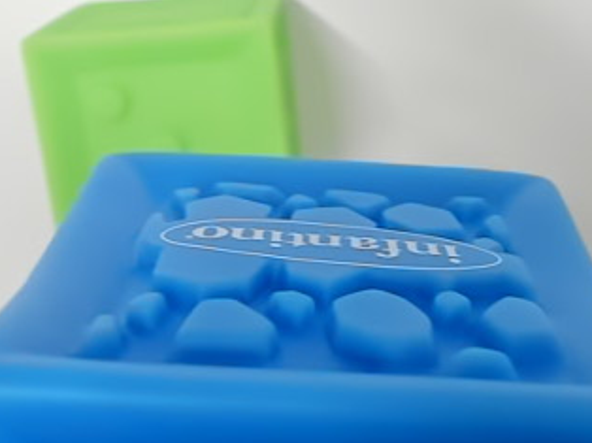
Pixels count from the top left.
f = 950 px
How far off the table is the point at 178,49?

5.1 cm

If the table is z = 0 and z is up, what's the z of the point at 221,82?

5.1 cm

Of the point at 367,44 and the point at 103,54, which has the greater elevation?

the point at 103,54

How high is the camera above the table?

25.4 cm

